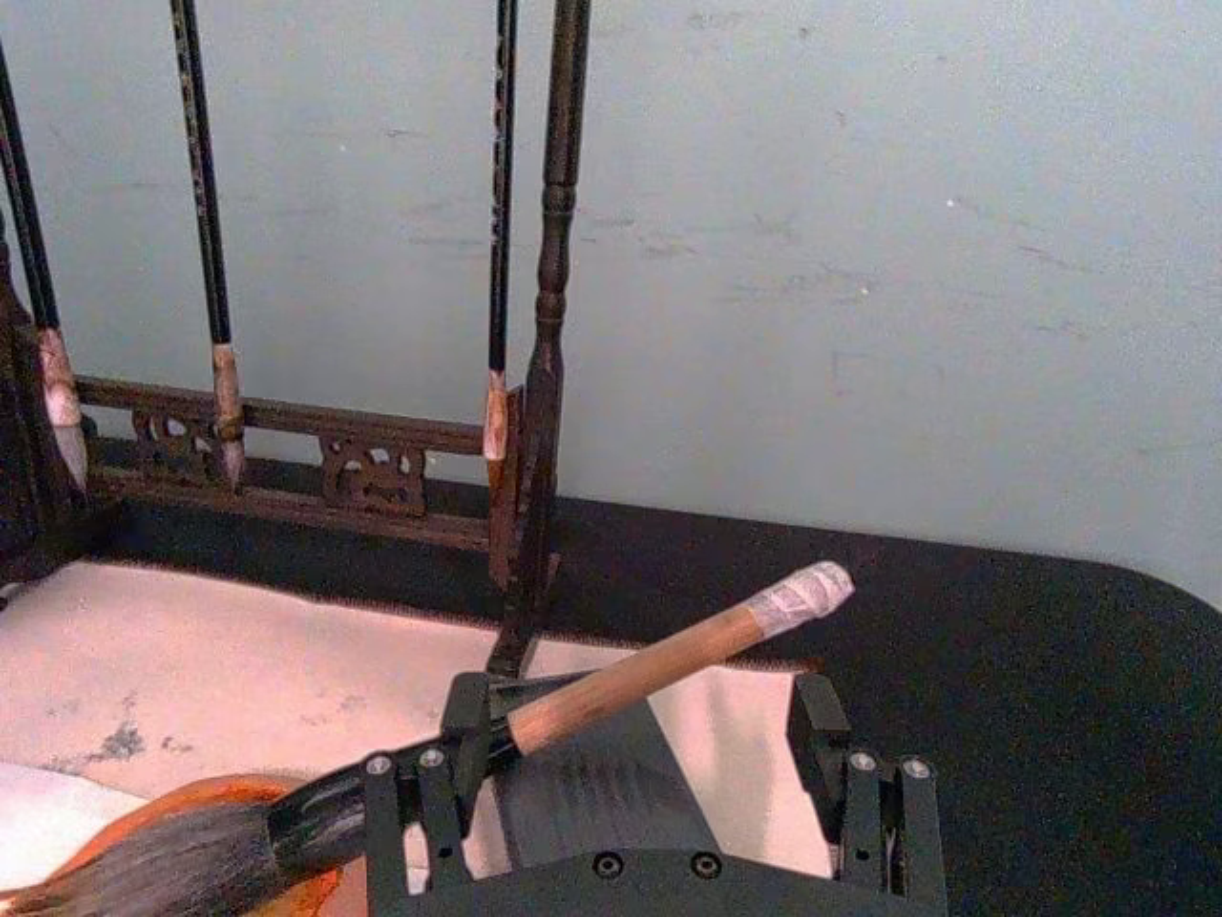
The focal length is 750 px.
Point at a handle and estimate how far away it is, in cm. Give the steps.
Pixel: (812, 593)
Opposite edges: (514, 739), (848, 575)
Size in pixels = √((848 - 514)² + (739 - 575)²) = 372 px
Physical size ≈ 11.4 cm
Distance = focal length · physical size / size in pixels = 750 · 11.4 / 372 = 23.0 cm
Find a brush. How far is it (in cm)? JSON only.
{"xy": [302, 831], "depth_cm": 19.8}
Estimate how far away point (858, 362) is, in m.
0.452
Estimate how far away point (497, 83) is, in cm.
26.0
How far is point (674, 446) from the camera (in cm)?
49.1
